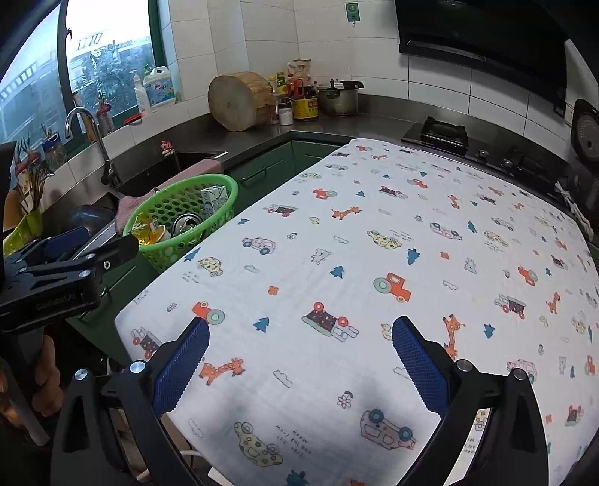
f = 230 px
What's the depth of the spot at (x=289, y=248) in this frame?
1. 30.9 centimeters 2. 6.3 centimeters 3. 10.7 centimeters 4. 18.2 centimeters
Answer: 1
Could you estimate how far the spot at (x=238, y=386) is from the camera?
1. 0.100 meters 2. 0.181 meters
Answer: 2
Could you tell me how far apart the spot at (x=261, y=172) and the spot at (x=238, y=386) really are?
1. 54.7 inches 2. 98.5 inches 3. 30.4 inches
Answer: 3
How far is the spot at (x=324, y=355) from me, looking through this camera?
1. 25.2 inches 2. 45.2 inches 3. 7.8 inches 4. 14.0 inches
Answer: 3
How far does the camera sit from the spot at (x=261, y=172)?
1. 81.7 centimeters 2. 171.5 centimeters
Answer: 1
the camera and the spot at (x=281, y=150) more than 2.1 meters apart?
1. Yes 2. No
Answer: 2
